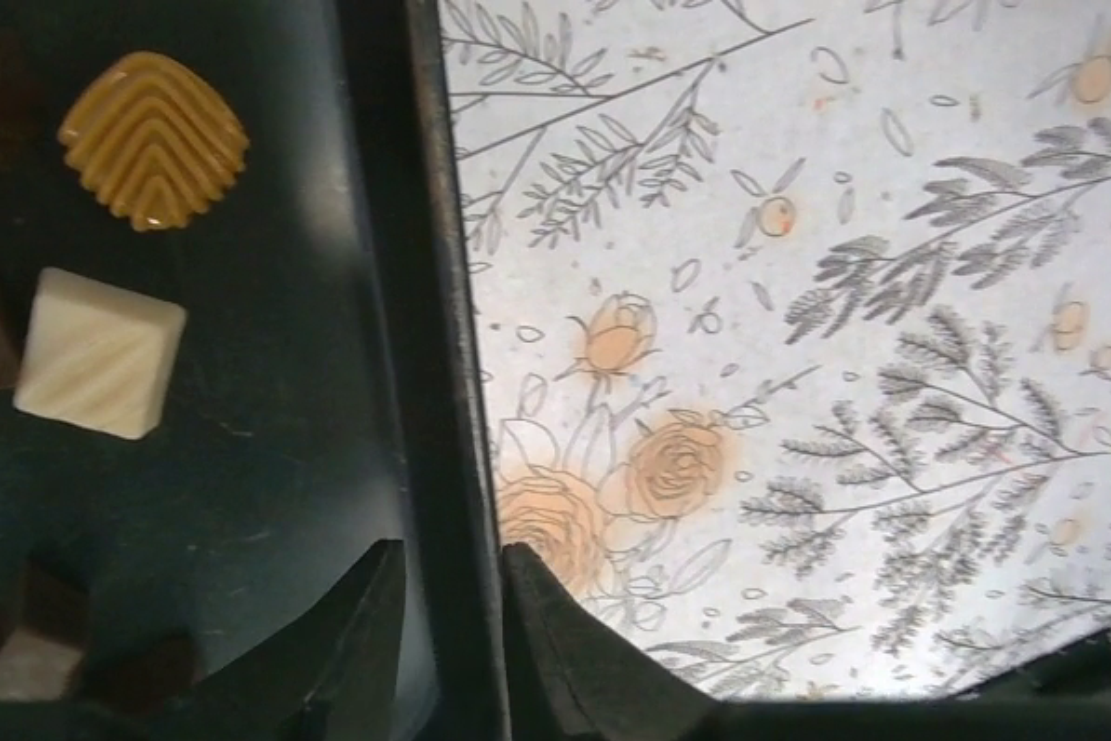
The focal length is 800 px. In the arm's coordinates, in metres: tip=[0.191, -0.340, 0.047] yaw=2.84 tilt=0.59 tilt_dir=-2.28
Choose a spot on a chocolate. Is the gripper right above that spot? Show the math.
Chocolate: pixel (97, 352)
Where the gripper would land: (412, 484)
Error right in the image ≈ -0.062 m
Error up in the image ≈ 0.036 m
Image right, in the arm's axes = (cos(yaw), sin(yaw)) = (cos(2.84), sin(2.84)) = (-0.955, 0.297)
Image up, in the arm's axes = (-sin(yaw), cos(yaw)) = (-0.297, -0.955)
Move = error right × image right + error up × image up = -0.062 × (-0.955, 0.297) + 0.036 × (-0.297, -0.955) = (0.049, -0.053) m
Goal = tip + move = (0.191, -0.340) + (0.049, -0.053) = (0.240, -0.393) m
Length of the move = √(0.049² + (-0.053)²) = 0.072 m
Lined up (within 0.02 m)? 0.072 ≥ 0.02, so no
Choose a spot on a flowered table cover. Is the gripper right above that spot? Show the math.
Flowered table cover: pixel (884, 373)
Where the gripper would land: (412, 484)
Error right in the image ≈ 0.126 m
Error up in the image ≈ 0.019 m
Image right, in the arm's axes = (cos(yaw), sin(yaw)) = (cos(2.84), sin(2.84)) = (-0.955, 0.297)
Image up, in the arm's axes = (-sin(yaw), cos(yaw)) = (-0.297, -0.955)
Move = error right × image right + error up × image up = 0.126 × (-0.955, 0.297) + 0.019 × (-0.297, -0.955) = (-0.126, 0.019) m
Goal = tip + move = (0.191, -0.340) + (-0.126, 0.019) = (0.065, -0.321) m
Length of the move = √((-0.126)² + 0.019²) = 0.127 m
Lined up (within 0.02 m)? 0.127 ≥ 0.02, so no
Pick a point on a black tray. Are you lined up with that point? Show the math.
Black tray: pixel (408, 373)
Where the gripper would land: (412, 484)
Error right in the image ≈ -0.001 m
Error up in the image ≈ 0.026 m
Image right, in the arm's axes = (cos(yaw), sin(yaw)) = (cos(2.84), sin(2.84)) = (-0.955, 0.297)
Image up, in the arm's axes = (-sin(yaw), cos(yaw)) = (-0.297, -0.955)
Move = error right × image right + error up × image up = -0.001 × (-0.955, 0.297) + 0.026 × (-0.297, -0.955) = (-0.007, -0.025) m
Goal = tip + move = (0.191, -0.340) + (-0.007, -0.025) = (0.184, -0.365) m
Length of the move = √((-0.007)² + (-0.025)²) = 0.026 m
Lined up (within 0.02 m)? 0.026 ≥ 0.02, so no
